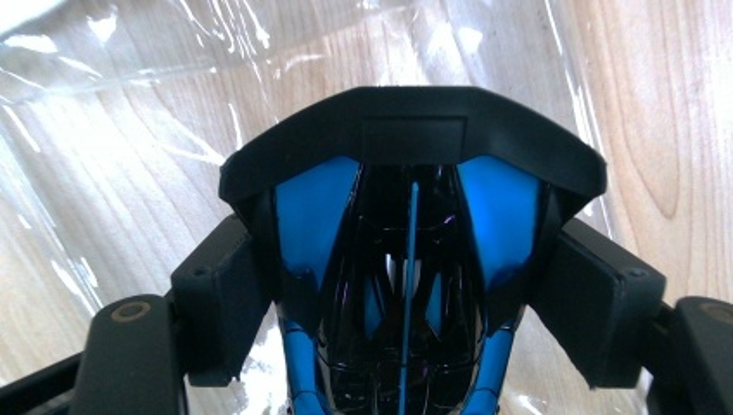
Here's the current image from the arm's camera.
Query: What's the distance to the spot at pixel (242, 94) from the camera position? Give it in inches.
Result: 5.0 inches
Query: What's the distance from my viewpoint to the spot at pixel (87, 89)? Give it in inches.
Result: 5.0 inches
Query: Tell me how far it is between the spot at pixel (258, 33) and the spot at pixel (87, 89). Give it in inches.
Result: 2.5 inches
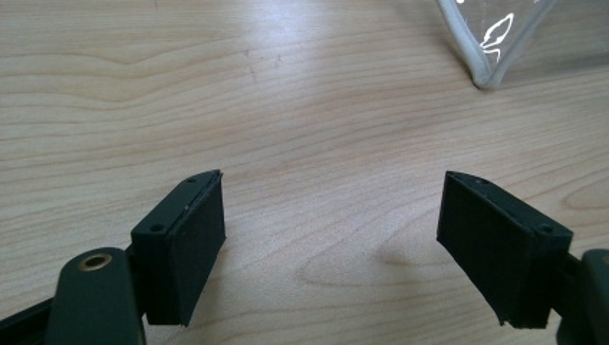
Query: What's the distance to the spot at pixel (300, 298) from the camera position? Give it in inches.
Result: 4.0 inches
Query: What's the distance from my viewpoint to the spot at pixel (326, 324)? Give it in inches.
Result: 3.9 inches
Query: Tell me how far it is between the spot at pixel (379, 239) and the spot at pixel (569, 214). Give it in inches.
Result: 3.4 inches
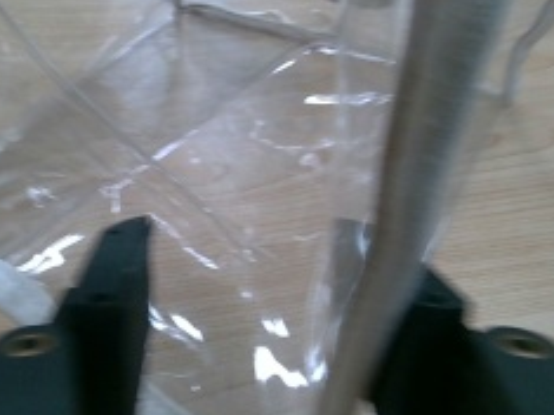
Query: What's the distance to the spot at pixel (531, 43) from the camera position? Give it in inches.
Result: 13.7 inches
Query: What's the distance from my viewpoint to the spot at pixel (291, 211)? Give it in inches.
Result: 8.5 inches
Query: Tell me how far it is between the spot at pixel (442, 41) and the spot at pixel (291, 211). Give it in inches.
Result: 5.8 inches
